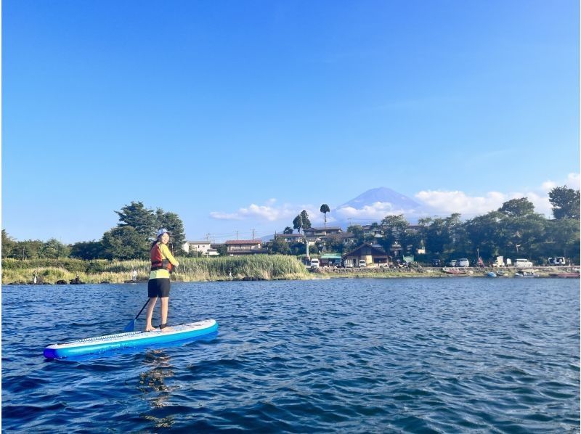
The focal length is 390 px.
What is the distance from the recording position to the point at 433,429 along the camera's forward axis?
5.98 m

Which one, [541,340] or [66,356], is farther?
[541,340]

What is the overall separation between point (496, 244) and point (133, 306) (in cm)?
7728

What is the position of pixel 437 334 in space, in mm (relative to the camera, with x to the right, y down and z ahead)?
(5061, 4061, 13375)

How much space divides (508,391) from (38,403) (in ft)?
28.9

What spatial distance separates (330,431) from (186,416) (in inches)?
92.8

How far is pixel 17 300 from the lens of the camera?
24.1m

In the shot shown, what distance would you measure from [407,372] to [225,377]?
13.5 feet

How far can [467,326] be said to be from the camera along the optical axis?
15117 millimetres

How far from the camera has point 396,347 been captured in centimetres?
1132

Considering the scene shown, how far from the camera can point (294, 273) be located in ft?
181

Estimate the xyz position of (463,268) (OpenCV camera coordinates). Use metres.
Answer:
(32.64, 9.65, 73.25)

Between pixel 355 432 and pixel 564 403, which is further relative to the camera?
pixel 564 403

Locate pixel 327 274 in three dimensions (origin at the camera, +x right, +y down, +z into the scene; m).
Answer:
(6.24, 9.82, 66.12)

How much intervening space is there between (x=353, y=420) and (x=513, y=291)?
113 feet

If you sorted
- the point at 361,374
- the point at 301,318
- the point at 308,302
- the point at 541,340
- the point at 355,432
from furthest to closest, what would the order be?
the point at 308,302 > the point at 301,318 > the point at 541,340 > the point at 361,374 > the point at 355,432

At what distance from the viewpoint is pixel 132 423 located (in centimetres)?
602

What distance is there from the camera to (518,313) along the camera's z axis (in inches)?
754

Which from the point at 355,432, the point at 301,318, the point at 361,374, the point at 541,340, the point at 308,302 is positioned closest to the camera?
the point at 355,432

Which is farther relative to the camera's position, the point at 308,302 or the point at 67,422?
the point at 308,302

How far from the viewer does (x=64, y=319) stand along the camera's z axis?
16.3m

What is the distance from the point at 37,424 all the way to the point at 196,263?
154 ft

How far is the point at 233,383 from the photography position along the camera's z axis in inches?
319
